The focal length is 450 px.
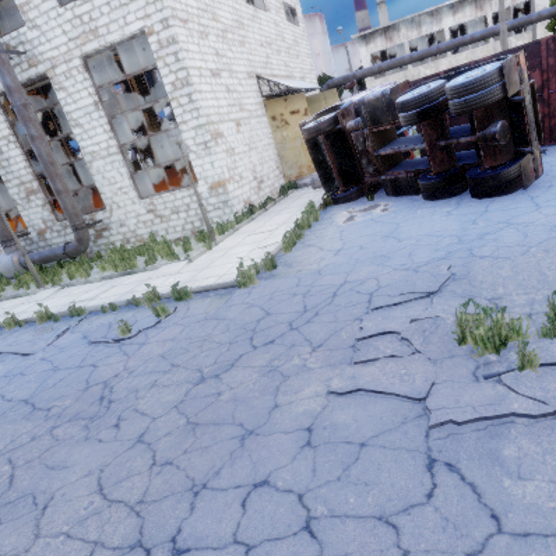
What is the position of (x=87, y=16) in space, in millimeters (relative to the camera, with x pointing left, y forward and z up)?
(6410, 17026, 8759)

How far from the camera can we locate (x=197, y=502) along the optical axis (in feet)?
12.0

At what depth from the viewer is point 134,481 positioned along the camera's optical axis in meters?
4.22

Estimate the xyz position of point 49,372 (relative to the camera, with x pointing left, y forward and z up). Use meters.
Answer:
(3.96, 7.95, -1.70)

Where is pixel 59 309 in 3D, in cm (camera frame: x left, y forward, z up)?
(590, 1259, -94)

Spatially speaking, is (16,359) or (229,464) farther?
(16,359)

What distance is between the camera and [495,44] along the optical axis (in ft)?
155

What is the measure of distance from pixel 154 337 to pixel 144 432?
3.20 m

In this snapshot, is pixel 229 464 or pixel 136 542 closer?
pixel 136 542

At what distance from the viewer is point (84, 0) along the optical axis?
1687cm

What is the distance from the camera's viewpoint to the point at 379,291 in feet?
23.2

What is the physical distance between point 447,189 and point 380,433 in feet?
31.0

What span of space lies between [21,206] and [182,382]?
60.6 ft

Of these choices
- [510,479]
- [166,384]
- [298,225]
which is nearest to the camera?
[510,479]

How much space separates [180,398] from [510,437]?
382cm

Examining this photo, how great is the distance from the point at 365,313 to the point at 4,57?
57.1 feet

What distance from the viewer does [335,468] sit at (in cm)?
355

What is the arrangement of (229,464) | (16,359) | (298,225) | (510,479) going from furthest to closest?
(298,225) → (16,359) → (229,464) → (510,479)

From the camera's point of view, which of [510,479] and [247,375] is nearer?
[510,479]

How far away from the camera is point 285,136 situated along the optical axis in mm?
23537

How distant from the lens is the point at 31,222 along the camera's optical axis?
21.2 m

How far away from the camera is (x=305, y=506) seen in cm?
326

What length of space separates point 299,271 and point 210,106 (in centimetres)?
1046
